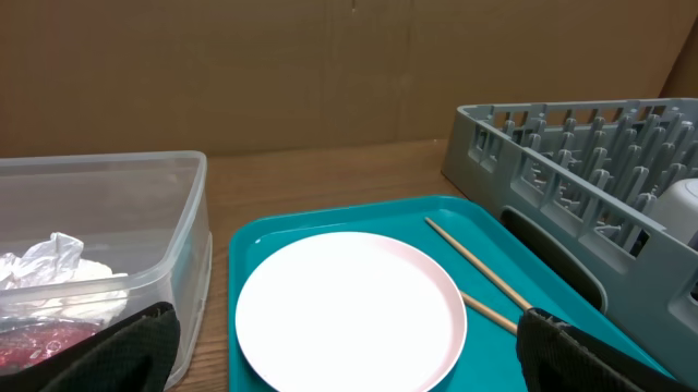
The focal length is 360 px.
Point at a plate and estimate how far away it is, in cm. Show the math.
Position in the image: (352, 322)
Edges: (235, 312), (464, 310)
Apparent size = √((464 - 235)² + (312 - 310)²) = 229 px
Real size ≈ 18.6 cm
Depth = focal length · real size / apparent size = 360 · 18.6 / 229 = 29.2 cm
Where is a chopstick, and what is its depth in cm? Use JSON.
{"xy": [488, 272], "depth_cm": 35.5}
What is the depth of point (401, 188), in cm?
51.6
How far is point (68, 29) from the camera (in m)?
0.458
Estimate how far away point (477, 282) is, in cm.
34.9
